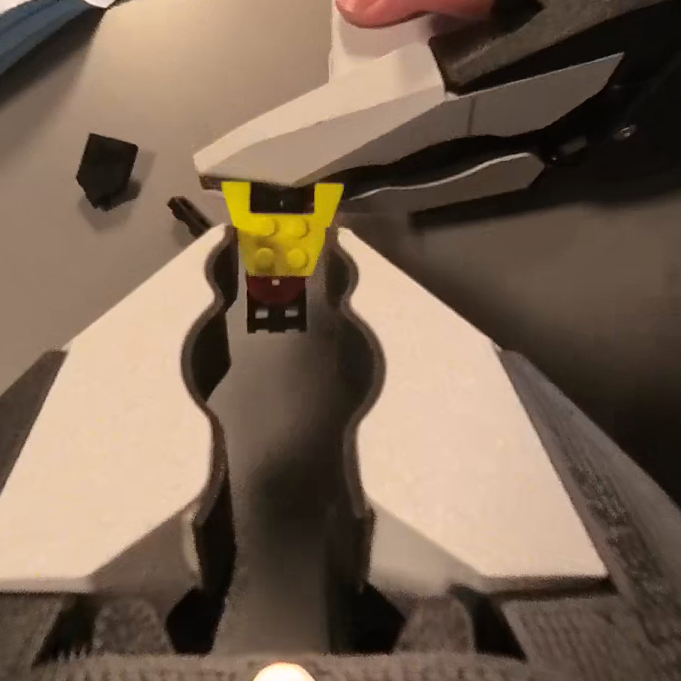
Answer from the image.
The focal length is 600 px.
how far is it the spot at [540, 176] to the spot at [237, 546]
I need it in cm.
roughly 14.5 centimetres
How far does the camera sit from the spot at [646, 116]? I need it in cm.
roughly 16.0 centimetres
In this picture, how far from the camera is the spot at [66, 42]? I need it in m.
roughly 0.195 metres
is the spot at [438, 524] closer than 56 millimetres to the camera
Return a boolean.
false
